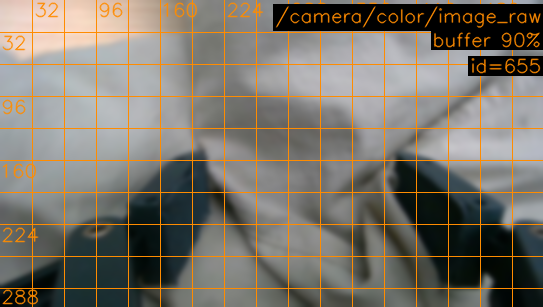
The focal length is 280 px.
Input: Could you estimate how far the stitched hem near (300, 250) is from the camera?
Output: around 3.6 inches
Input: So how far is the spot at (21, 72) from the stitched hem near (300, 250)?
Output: around 4.7 inches
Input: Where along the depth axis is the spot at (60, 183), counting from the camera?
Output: around 3.5 inches
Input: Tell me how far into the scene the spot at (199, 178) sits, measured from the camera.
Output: around 3.5 inches
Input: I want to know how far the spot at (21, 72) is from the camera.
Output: around 4.0 inches
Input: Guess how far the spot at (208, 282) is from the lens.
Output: around 3.3 inches
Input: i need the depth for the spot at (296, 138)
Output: around 4.1 inches
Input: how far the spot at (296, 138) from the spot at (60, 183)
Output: around 3.2 inches
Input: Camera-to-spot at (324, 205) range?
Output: around 3.9 inches
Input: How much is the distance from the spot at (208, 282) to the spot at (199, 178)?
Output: around 1.3 inches
